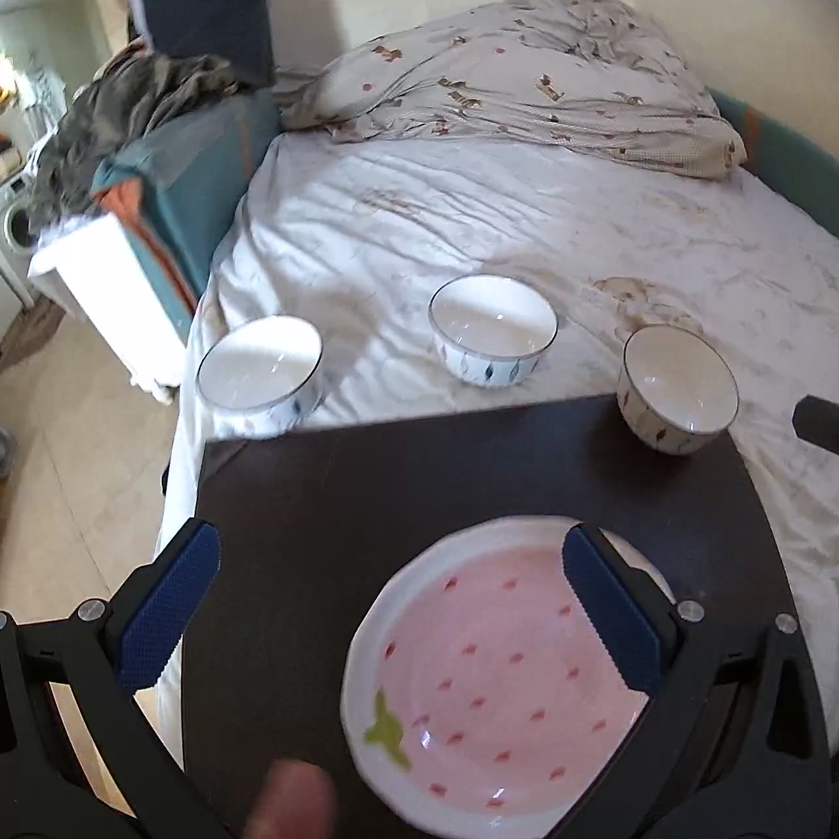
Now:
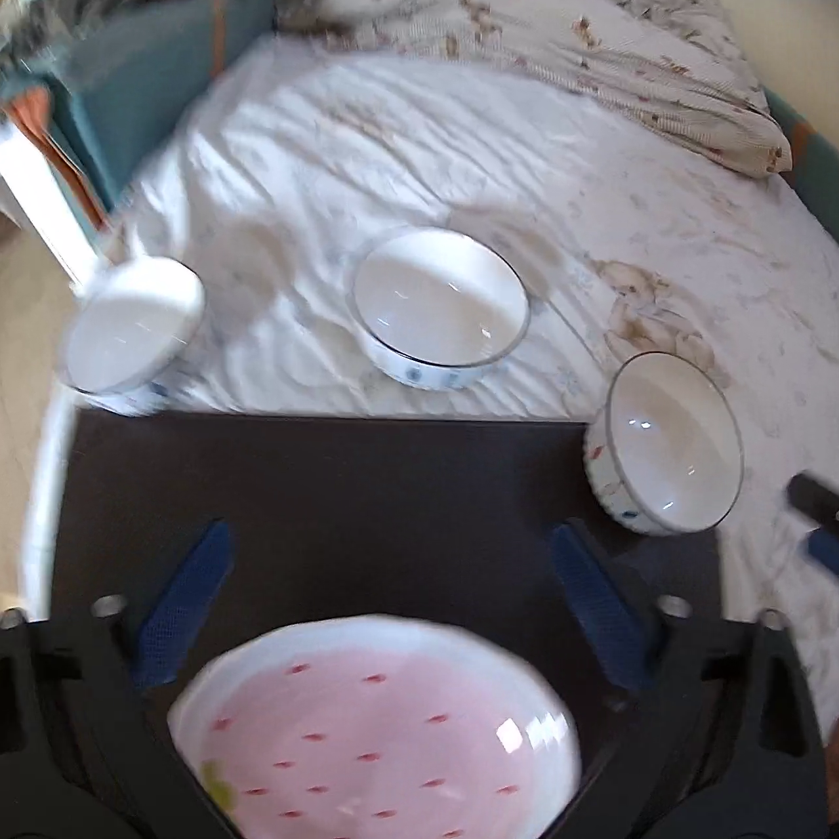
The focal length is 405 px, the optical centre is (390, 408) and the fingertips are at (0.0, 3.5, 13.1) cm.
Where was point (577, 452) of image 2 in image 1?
[614, 408]
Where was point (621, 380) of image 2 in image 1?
[630, 348]
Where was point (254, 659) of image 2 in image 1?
[414, 579]
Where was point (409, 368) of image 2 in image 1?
[485, 367]
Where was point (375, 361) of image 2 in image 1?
[457, 369]
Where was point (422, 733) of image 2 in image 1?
[556, 626]
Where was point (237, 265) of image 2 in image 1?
[326, 323]
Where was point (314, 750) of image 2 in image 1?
[470, 663]
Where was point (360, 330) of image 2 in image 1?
[443, 347]
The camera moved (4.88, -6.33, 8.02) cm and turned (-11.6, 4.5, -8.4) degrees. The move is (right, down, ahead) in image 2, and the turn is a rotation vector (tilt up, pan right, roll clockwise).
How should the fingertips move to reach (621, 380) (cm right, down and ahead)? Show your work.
In image 1: (630, 348)
Lens distortion: large, but it mostly cancels out here
With the camera's turn undone = (630, 348) rotated by (11.6, -4.5, 8.4) degrees = (610, 300)
Parallax in y = 300 - 380 = -80 px
Pixels from centre = 300 - 408 = -108 px
Depth = (focal length * move down - pixels from centre * move ahead) / parallax = (405 * (-6.33) - (-108) * 8.02) / (-80) = (-2563.65 - (-866.16)) / (-80) = -1697.49 / (-80) = 21.2 cm
Right of the camera ~ 13.8 cm
Down from the camera ~ -1.6 cm
Offset = (right, down, depth) - fingertips = (13.8, -1.6, 21.2) - (0.0, 3.5, 13.1) = (13.8, -5.1, 8.1) cm
Between the fingers? no
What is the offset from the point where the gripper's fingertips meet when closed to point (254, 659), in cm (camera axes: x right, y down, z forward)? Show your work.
In image 1: (414, 579)
Lens distortion: too large to triangulate
Estimated depth ~ 14.8 cm
Right of the camera ~ -6.1 cm
Down from the camera ~ 11.2 cm
Offset = (right, down, depth) - fingertips = (-6.1, 11.2, 14.8) - (0.0, 3.5, 13.1) = (-6.1, 7.7, 1.7) cm
Between the fingers? no
